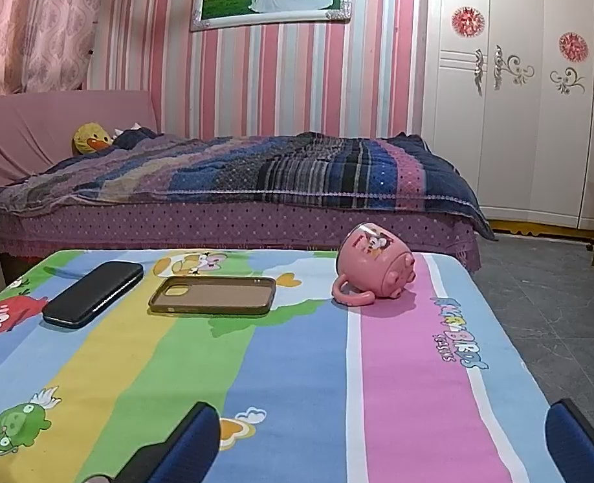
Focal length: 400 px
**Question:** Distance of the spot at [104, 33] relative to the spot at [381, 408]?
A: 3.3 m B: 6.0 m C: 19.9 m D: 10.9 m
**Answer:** A: 3.3 m

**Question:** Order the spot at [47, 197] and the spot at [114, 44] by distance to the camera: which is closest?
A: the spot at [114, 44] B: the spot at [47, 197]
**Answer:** B: the spot at [47, 197]

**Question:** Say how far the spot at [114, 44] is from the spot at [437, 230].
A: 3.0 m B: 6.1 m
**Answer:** A: 3.0 m

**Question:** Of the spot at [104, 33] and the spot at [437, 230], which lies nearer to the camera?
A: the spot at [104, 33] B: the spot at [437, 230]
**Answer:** B: the spot at [437, 230]

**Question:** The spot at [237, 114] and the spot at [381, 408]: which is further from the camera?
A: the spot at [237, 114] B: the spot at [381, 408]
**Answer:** A: the spot at [237, 114]

